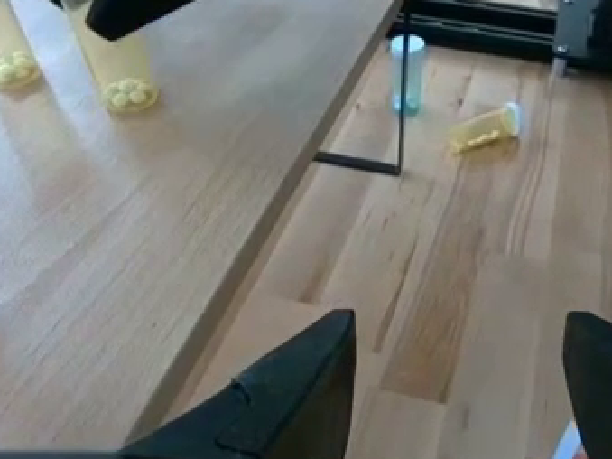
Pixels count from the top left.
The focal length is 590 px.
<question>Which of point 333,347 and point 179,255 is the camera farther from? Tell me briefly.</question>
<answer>Point 179,255 is farther.</answer>
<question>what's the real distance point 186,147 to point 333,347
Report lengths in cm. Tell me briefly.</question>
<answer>~16.6 cm</answer>
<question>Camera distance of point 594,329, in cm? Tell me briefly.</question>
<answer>8.9 cm, roughly.</answer>
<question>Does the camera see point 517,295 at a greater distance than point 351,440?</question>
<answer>yes</answer>
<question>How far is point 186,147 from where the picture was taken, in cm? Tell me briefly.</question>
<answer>It's about 23.8 cm away.</answer>
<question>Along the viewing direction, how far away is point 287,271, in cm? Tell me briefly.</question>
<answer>38.0 cm from the camera.</answer>
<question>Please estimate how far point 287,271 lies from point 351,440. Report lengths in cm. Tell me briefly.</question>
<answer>Close to 12.1 cm.</answer>
